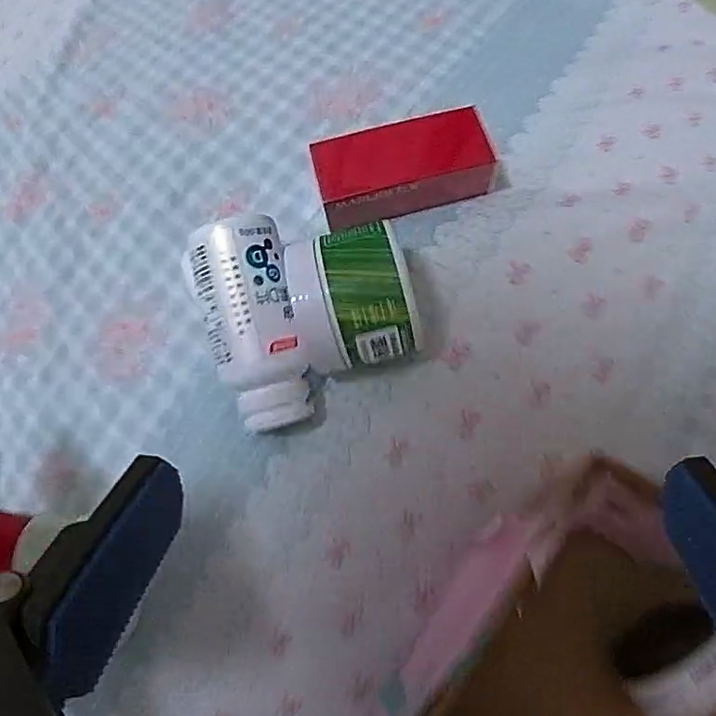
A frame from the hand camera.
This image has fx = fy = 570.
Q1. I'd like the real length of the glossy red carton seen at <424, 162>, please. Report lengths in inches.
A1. Best guess, 3.8 inches.

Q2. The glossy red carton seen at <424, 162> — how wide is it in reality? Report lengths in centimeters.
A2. 5.2 centimeters

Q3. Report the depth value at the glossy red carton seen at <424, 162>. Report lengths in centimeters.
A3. 30.3 centimeters.

